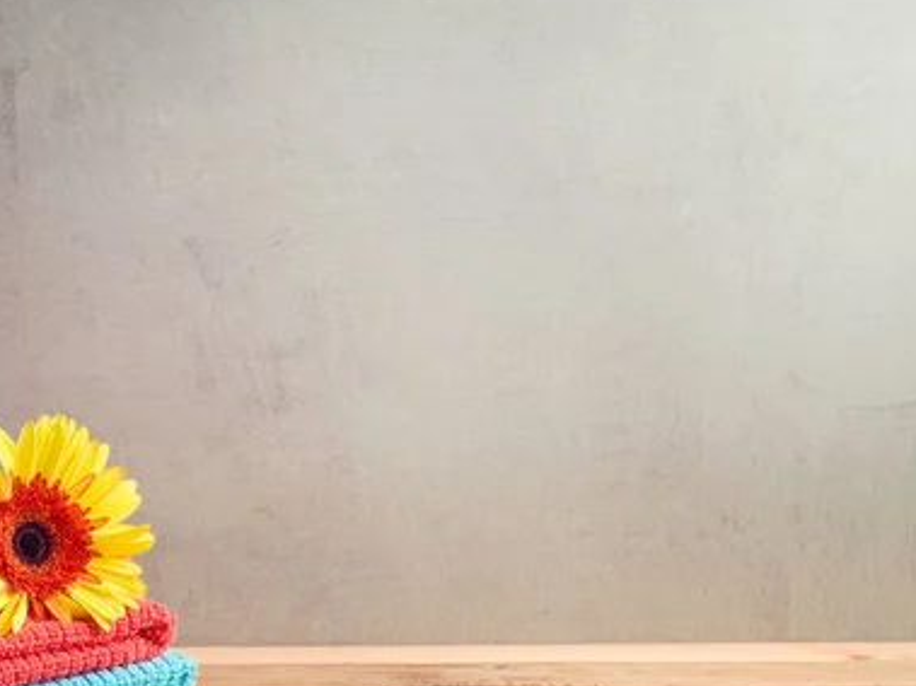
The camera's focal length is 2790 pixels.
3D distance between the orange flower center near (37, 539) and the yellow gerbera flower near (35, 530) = 0.5 cm.
